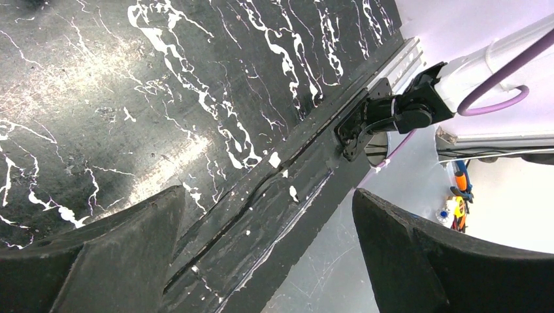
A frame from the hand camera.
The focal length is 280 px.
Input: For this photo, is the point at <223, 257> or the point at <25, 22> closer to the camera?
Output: The point at <25, 22>
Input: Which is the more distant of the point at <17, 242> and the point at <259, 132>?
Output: The point at <259, 132>
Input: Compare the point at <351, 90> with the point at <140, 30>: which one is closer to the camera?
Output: The point at <140, 30>
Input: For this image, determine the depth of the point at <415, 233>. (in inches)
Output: 3.4 inches
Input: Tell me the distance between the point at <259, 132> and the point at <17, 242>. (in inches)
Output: 10.2 inches
